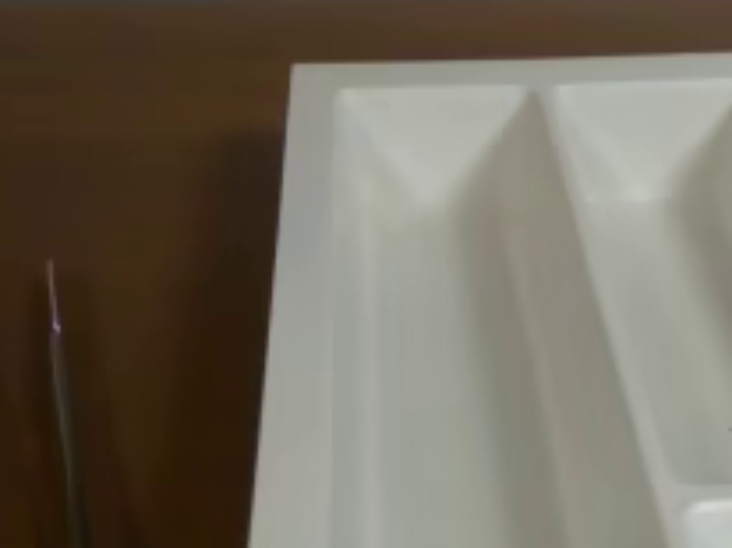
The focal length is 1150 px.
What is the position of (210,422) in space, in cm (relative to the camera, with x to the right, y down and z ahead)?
(-4.6, 4.4, 35.2)

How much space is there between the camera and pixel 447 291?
0.398 m

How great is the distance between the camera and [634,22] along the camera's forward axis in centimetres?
56.9

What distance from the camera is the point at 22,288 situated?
1.343ft

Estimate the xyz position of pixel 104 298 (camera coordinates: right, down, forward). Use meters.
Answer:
(-0.089, 0.008, 0.402)

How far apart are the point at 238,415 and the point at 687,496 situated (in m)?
0.147

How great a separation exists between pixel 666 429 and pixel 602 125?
0.128 metres

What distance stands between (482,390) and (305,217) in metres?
0.077

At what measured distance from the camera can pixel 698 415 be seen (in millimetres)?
338

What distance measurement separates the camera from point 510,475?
32.9cm

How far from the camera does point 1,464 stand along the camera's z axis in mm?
341

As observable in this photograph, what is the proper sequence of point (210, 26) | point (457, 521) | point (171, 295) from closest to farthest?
point (457, 521) → point (171, 295) → point (210, 26)

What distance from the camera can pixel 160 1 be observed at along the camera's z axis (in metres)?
0.607

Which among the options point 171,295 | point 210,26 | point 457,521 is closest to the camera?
point 457,521

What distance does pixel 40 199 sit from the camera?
0.453 m

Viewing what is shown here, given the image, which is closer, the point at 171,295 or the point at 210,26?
the point at 171,295

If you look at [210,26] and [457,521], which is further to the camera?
[210,26]

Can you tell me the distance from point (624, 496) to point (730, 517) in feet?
0.110

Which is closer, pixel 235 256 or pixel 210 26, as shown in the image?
pixel 235 256

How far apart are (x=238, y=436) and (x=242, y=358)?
0.114 ft

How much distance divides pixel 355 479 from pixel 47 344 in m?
0.125

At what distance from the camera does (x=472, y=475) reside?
0.330m

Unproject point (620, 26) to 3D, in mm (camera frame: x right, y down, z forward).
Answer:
(129, -125, 565)
